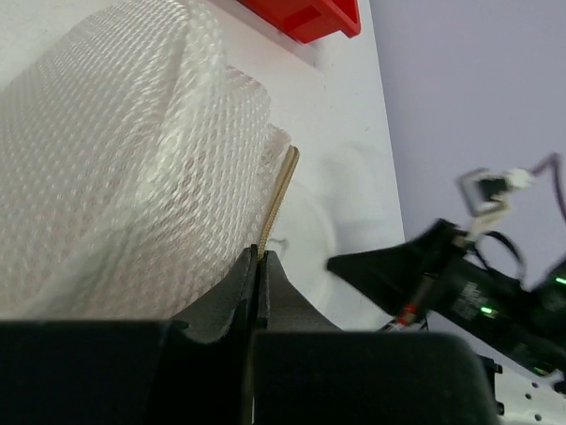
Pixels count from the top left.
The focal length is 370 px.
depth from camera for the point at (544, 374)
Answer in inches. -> Roughly 11.7 inches.
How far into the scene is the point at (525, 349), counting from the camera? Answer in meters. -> Depth: 0.295 meters.
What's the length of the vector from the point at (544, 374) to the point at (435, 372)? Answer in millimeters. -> Looks like 353 millimeters.
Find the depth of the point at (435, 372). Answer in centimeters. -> Maybe 3.1 centimeters.
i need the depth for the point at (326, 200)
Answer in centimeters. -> About 49.4 centimeters from the camera.
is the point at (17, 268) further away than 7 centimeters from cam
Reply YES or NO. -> YES.
